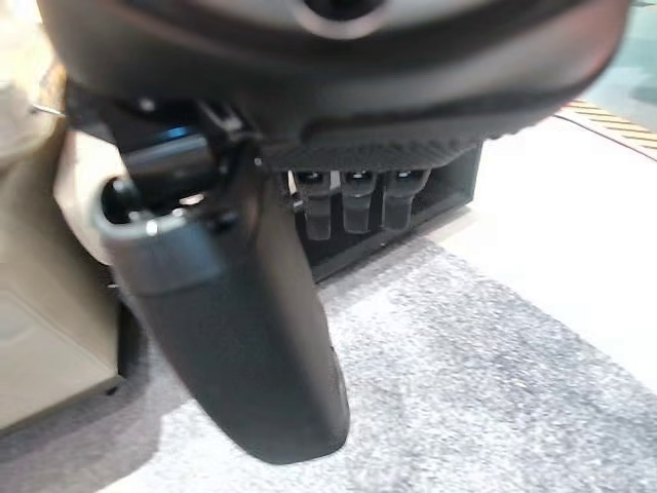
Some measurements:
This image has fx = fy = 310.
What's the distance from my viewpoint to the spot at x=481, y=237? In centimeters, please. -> approx. 61.4 centimeters
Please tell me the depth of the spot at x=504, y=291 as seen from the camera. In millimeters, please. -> approx. 515 millimeters
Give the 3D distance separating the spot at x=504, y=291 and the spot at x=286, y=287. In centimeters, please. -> approx. 54.2 centimeters
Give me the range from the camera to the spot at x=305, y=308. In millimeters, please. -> approx. 80 millimeters
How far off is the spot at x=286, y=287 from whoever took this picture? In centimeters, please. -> approx. 7.2 centimeters
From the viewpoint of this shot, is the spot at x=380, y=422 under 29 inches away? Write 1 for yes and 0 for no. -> 1
